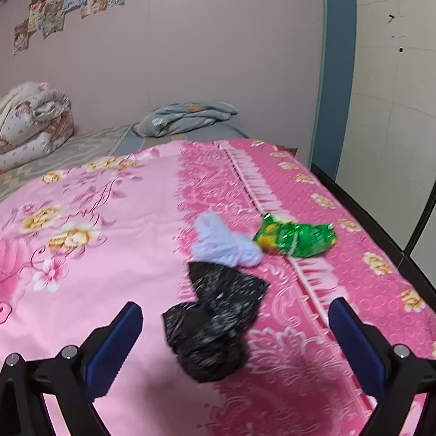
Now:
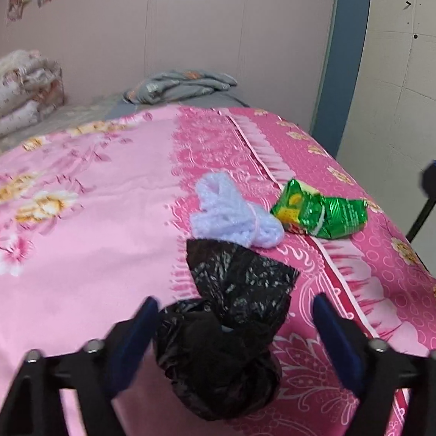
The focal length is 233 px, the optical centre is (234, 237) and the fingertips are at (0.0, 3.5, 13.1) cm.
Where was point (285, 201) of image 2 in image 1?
[263, 230]
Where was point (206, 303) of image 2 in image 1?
[201, 304]
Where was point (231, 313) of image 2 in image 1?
[218, 311]
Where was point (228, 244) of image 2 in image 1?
[217, 265]
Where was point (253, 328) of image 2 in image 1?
[230, 322]
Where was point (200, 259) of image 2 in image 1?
[198, 276]
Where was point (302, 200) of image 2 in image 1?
[276, 229]
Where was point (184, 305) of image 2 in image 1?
[186, 305]
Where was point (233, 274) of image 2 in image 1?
[222, 286]
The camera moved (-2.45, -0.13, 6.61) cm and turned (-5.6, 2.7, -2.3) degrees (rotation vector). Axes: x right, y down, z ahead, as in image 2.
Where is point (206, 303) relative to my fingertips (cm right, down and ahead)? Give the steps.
Same point in image 1: (201, 304)
Lens distortion: small
Without the rotation = (201, 304) rotated by (5.6, -2.7, 2.3) degrees = (188, 279)
Parallax in y = 279 − 303 = -24 px
Pixels from centre = 279 − 237 = 42 px
Depth = (focal length × move down − pixels from centre × move ahead) / parallax = (233 × (-0.13) − 42 × 6.61) / (-24) = (-30.29 − 277.62) / (-24) = -307.91 / (-24) = 12.8 cm
Right of the camera ≈ -1.6 cm
Down from the camera ≈ 3.8 cm
Offset = (right, down, depth) − fingertips = (-1.6, 3.8, 12.8) − (0.0, 3.5, 13.1) = (-1.6, 0.3, -0.3) cm
If I closed now, would that point be between the fingertips? yes
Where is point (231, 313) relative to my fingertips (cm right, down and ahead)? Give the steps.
Same point in image 1: (218, 311)
Lens distortion: small
Without the rotation = (218, 311) rotated by (5.6, -2.7, 2.3) degrees = (205, 286)
Parallax in y = 286 − 313 = -27 px
Pixels from centre = 286 − 237 = 49 px
Depth = (focal length × move down − pixels from centre × move ahead) / parallax = (233 × (-0.13) − 49 × 6.61) / (-27) = (-30.29 − 323.89) / (-27) = -354.18 / (-27) = 13.1 cm
Right of the camera = (x − centre x) × depth / focal length = (231 − 234) × 13.1 / 233 = -0.2 cm
Down from the camera = (y − centre y) × depth / focal length = (313 − 237) × 13.1 / 233 = 4.3 cm
Offset = (right, down, depth) − fingertips = (-0.2, 4.3, 13.1) − (0.0, 3.5, 13.1) = (-0.2, 0.8, 0.0) cm
If I closed now, would that point be between the fingertips? yes
